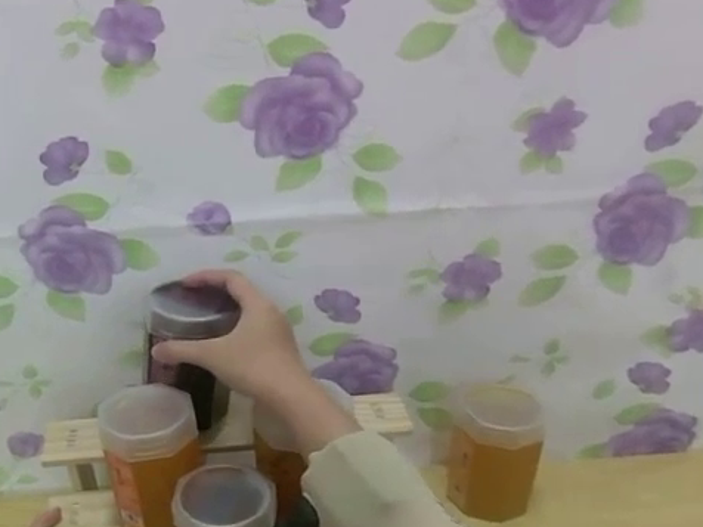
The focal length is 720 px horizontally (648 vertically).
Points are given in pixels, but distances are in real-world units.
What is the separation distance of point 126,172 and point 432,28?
9.58 inches

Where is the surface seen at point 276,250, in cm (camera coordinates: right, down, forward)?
(-6.1, -1.2, 59.9)

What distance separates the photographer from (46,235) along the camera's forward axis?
54.8cm

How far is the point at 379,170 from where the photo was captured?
1.942ft

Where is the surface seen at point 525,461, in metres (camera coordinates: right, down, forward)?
(0.141, 0.182, 0.623)

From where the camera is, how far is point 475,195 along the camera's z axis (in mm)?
614

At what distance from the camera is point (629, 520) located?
675 mm

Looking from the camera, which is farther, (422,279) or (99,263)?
(422,279)

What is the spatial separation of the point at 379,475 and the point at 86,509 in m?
0.283

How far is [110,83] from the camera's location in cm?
51.7

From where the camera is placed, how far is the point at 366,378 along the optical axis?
0.673m

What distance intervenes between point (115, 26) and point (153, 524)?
41.1 cm

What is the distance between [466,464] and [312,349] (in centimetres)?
16.9

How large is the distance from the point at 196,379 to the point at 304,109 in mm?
236

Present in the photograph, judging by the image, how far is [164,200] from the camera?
0.557m

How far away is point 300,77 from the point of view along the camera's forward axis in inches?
21.81

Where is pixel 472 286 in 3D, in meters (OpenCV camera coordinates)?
(0.098, 0.023, 0.647)

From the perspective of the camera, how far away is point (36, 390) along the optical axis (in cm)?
60.4

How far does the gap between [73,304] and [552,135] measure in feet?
1.314
